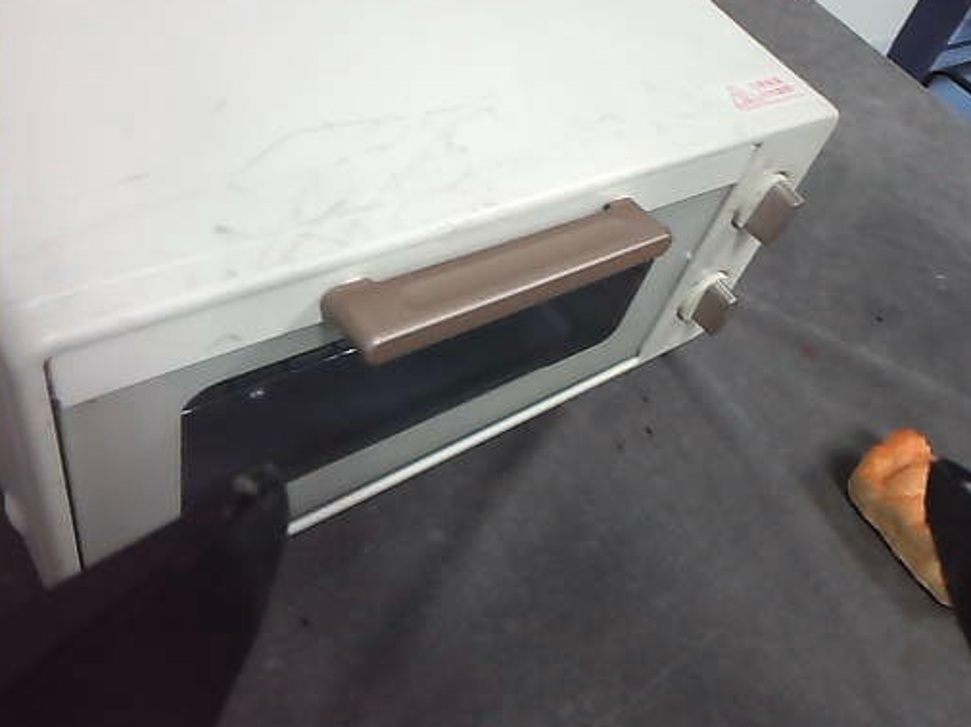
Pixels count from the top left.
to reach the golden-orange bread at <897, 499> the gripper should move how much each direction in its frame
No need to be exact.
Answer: Should be 17 cm right, 22 cm down and 32 cm forward.
